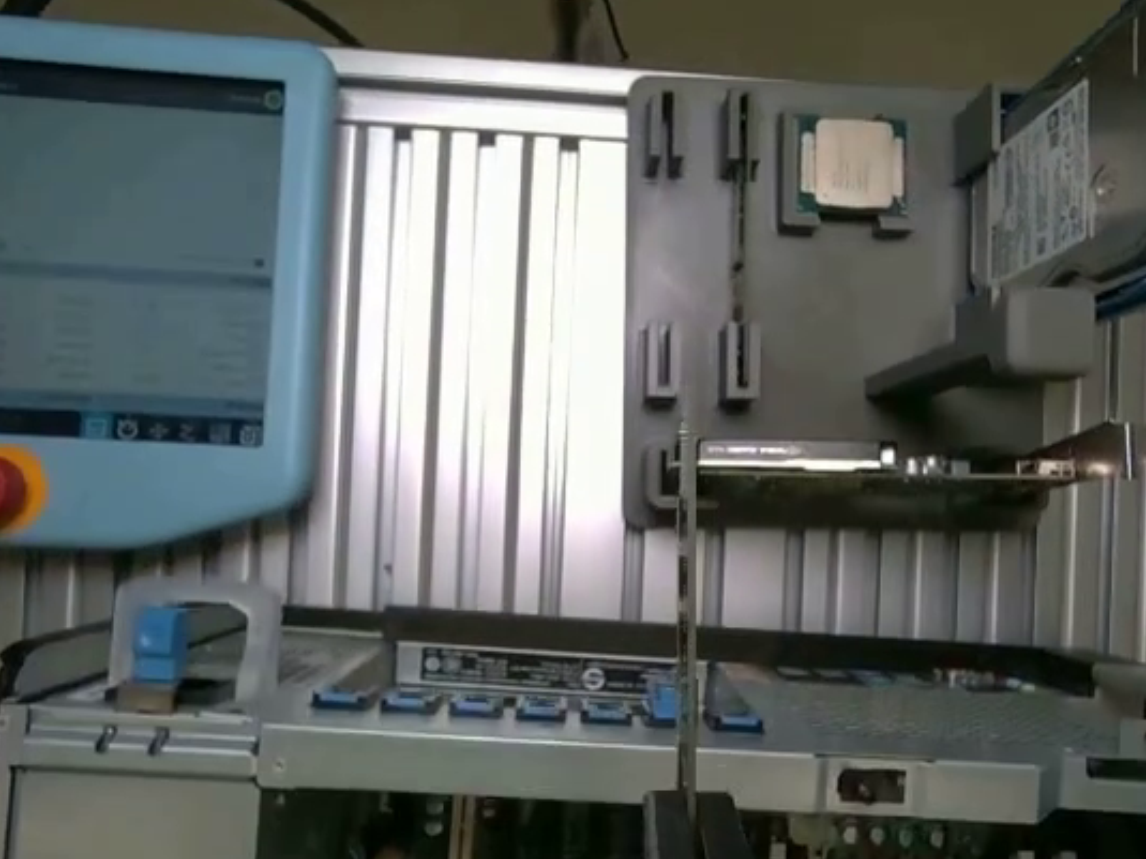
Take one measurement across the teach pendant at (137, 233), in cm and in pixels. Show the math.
True size ≈ 22.4 cm
Edge pixels: (137, 31), (137, 545)
Apparent size = 545 − 31 = 514 px
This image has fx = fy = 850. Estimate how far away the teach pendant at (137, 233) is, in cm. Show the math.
Distance = focal length × true size / apparent size = 850 × 22.4 / 514 = 37.0 cm
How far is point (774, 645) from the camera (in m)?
0.40
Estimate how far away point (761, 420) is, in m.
0.40
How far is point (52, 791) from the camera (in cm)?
22.9
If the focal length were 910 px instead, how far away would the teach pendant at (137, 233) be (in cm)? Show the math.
Distance = focal length × true size / apparent size = 910 × 22.4 / 514 = 39.7 cm
